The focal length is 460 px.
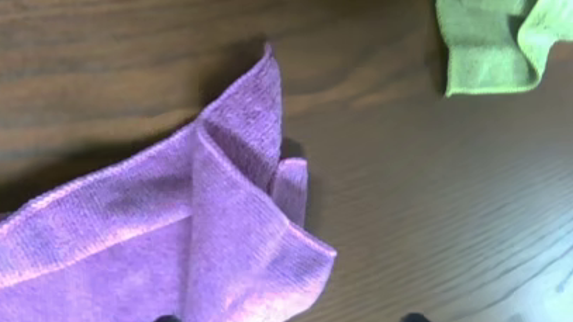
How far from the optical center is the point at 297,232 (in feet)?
0.716

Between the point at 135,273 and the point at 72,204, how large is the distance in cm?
4.9

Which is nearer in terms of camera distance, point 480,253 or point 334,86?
point 334,86

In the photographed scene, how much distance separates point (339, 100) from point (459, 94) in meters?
0.092

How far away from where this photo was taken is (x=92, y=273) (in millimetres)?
233

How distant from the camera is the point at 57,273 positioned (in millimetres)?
229

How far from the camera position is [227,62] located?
263 millimetres

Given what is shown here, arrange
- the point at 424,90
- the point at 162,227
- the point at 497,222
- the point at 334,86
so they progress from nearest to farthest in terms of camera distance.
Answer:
the point at 162,227, the point at 334,86, the point at 424,90, the point at 497,222

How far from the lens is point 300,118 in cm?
27.7

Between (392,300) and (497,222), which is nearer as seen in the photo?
(392,300)

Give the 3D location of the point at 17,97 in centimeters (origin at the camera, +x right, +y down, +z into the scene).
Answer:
(-13.3, -3.1, 22.6)

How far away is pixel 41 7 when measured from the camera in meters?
0.231

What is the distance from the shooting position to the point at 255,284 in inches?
8.38

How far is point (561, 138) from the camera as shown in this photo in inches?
13.83

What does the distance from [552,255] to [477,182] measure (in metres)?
0.094

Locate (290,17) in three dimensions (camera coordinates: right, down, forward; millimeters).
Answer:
(3, -85, 276)

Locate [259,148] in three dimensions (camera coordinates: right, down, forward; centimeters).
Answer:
(-1.4, -0.7, 24.6)

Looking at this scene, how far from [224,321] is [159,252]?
53mm

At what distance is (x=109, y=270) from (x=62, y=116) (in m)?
0.083

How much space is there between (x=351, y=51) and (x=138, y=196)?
0.156 metres

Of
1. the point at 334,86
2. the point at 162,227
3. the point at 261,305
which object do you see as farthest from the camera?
the point at 334,86

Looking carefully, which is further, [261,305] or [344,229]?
[344,229]

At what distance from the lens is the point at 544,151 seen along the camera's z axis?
34.5 centimetres
